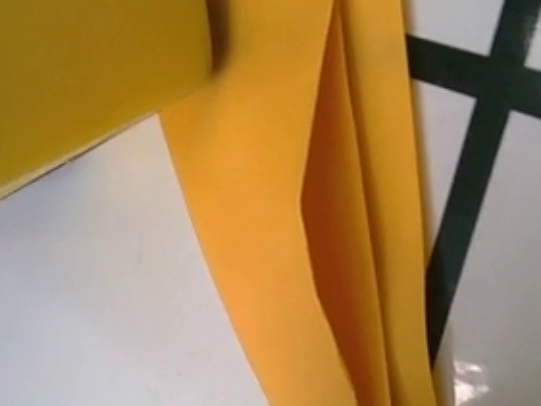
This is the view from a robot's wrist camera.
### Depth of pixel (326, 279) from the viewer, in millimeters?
It's roughly 85 mm from the lens.

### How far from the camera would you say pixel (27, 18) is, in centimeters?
Depth: 7.9 cm.

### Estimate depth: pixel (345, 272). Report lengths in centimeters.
Estimated at 8.3 cm.

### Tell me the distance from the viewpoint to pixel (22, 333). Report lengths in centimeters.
Roughly 14.7 cm.

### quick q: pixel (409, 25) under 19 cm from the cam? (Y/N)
Y

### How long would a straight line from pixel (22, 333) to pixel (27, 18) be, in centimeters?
Around 8.5 cm, point to point.

